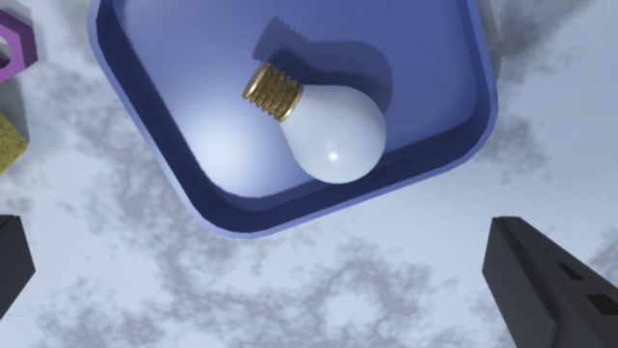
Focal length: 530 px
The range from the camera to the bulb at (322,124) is 0.134m.
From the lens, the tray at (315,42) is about 0.147m away.
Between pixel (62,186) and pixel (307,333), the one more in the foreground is pixel (62,186).
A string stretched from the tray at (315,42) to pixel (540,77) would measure 0.068m.
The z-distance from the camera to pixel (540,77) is 0.158m.
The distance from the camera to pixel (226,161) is 0.164m.
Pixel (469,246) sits 0.186m from the camera.
